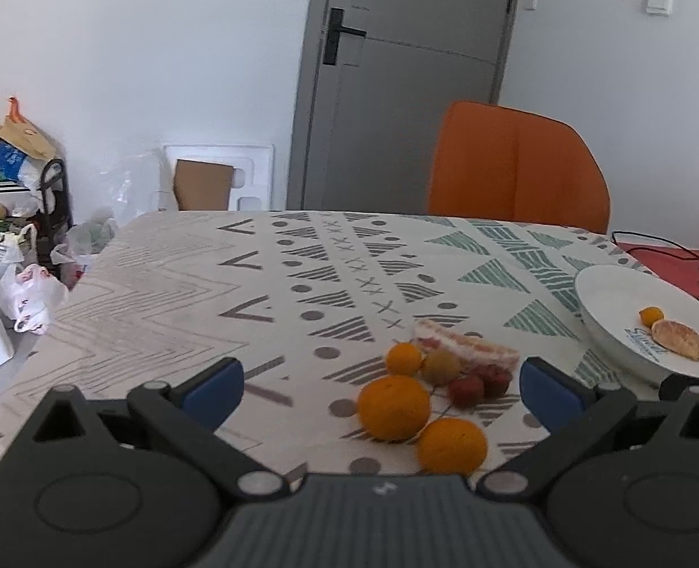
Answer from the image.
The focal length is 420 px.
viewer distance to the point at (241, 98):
150 cm
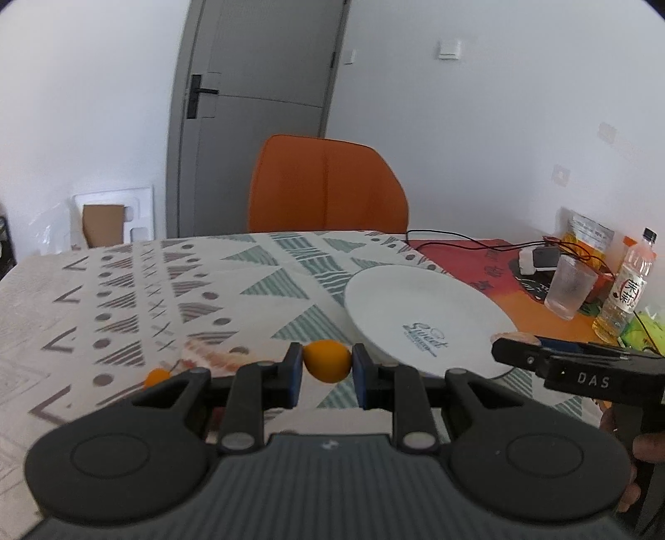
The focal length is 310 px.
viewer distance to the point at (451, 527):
3 cm
